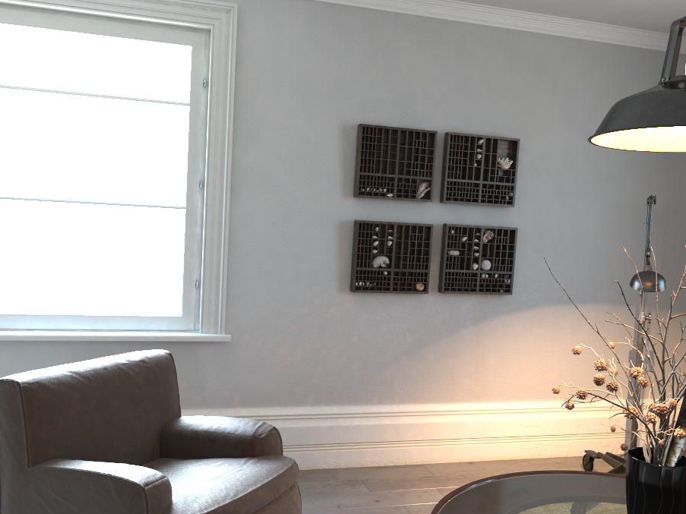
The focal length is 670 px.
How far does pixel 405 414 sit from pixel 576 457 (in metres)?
1.21

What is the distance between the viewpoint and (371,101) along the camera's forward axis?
12.8ft

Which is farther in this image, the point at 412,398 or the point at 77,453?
the point at 412,398

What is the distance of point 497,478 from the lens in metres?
2.45

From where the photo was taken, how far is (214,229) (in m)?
3.68

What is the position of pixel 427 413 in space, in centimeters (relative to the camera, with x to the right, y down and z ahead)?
(51, 94, 404)

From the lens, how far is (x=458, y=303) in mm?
4082

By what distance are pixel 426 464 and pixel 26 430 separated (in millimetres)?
2397

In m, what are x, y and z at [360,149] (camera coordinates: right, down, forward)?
(0.10, -0.61, 3.81)

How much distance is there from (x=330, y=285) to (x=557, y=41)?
2080mm

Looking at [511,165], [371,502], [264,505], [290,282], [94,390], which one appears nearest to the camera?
[264,505]

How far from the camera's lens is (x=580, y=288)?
4.29 metres

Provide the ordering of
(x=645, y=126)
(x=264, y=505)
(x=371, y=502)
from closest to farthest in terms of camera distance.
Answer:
1. (x=645, y=126)
2. (x=264, y=505)
3. (x=371, y=502)

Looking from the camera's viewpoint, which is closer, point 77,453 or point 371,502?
point 77,453

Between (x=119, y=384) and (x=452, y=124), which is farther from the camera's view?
(x=452, y=124)

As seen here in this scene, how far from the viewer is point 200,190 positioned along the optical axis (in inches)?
147

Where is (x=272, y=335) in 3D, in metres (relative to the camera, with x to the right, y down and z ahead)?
(-0.40, 0.45, 3.81)

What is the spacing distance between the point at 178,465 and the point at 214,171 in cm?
162

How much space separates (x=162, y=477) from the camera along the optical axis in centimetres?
221

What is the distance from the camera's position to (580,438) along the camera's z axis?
169 inches

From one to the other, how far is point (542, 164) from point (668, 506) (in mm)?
2683

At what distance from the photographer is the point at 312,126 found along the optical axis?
3811mm

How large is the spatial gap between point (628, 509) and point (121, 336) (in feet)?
8.46
